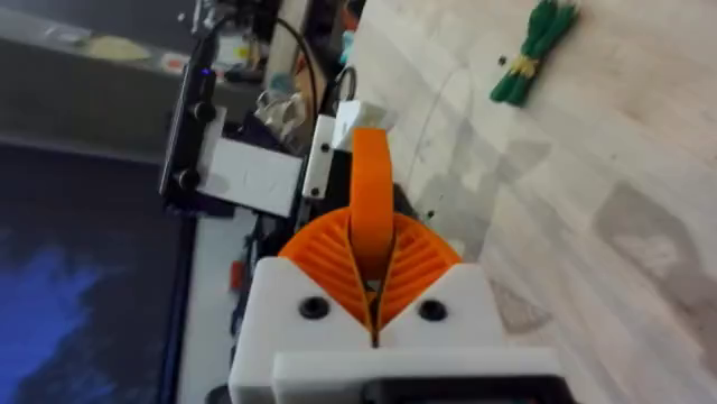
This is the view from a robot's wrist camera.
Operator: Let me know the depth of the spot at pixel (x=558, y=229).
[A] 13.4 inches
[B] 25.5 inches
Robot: A
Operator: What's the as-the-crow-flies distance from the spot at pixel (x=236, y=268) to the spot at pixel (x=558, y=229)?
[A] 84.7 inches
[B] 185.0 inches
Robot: A
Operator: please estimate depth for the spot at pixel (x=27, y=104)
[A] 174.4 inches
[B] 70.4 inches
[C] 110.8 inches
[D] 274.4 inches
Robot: C
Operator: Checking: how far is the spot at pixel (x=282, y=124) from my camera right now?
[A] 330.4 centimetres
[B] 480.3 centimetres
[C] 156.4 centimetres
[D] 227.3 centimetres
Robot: C
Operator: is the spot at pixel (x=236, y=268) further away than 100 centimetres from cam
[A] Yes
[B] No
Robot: A
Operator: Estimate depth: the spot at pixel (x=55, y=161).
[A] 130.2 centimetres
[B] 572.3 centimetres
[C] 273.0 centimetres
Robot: C
